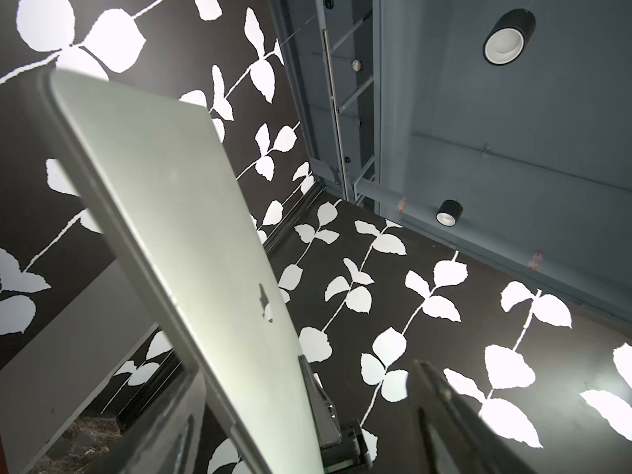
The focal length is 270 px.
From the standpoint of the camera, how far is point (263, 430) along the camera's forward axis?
0.413 feet

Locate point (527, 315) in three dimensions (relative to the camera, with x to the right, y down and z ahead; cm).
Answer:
(52.7, 18.3, 70.9)

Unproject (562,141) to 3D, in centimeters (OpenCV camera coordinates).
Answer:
(186.9, -68.4, 214.1)

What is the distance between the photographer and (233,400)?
0.104 metres

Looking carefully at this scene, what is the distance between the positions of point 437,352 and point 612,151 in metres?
2.389

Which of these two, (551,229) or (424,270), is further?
(551,229)

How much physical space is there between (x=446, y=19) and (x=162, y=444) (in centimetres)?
263.2

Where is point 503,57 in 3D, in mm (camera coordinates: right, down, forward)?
(875, -792, 1289)

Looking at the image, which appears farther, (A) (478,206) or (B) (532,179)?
(A) (478,206)

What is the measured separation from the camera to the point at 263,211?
0.869 metres

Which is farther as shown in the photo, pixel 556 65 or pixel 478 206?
pixel 478 206

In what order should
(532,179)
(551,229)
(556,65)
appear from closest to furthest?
(556,65) → (532,179) → (551,229)

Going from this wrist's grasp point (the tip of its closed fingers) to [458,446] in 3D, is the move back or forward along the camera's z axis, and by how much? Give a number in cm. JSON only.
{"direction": "back", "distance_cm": 2.2}

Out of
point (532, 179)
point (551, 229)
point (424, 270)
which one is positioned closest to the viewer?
point (424, 270)

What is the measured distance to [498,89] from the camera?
2113 mm

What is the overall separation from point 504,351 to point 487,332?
4.8cm

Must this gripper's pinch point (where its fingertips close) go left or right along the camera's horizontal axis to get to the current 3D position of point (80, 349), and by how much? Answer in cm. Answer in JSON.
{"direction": "left", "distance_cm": 31.5}

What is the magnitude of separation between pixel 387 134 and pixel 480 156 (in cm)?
90.0

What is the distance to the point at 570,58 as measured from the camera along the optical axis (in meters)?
1.795

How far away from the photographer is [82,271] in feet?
1.689

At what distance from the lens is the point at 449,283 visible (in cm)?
78.1

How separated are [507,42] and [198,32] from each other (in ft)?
4.575

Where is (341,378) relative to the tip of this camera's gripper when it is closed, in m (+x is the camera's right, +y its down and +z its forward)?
(0.068, 0.298, 0.614)

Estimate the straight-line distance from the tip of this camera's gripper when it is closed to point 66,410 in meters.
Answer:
0.394

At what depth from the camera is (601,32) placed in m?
1.650

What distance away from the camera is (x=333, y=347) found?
75.1 cm

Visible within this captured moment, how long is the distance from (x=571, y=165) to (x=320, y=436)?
2.895 metres
